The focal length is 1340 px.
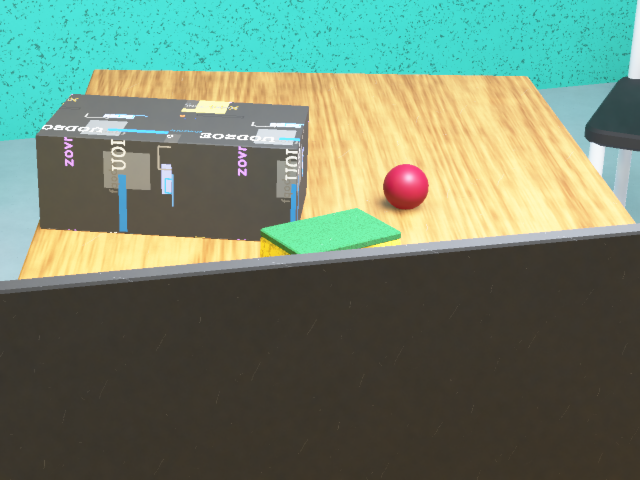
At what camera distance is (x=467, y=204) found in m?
1.187

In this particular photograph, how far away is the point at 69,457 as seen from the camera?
0.511 m

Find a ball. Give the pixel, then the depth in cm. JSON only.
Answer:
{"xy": [405, 186], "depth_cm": 114.6}

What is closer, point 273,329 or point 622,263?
point 273,329

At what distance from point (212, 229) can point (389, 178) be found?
0.166 metres

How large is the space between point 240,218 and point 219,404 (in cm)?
57.3

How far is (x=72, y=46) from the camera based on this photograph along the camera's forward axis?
366.7 centimetres

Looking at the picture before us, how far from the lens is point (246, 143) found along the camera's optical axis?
3.501 ft

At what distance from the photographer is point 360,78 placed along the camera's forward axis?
155.5 cm

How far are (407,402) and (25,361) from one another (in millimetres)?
157

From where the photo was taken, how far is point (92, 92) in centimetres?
146.8

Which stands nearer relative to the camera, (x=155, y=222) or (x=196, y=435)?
(x=196, y=435)

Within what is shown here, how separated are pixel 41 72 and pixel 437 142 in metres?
2.500

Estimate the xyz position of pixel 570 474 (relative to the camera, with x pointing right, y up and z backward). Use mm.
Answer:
(111, -104, -596)

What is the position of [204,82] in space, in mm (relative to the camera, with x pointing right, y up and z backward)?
(-131, 179, -1519)

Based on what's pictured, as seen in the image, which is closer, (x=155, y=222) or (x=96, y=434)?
(x=96, y=434)

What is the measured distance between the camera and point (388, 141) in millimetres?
1344

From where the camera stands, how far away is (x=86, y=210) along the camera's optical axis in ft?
3.585
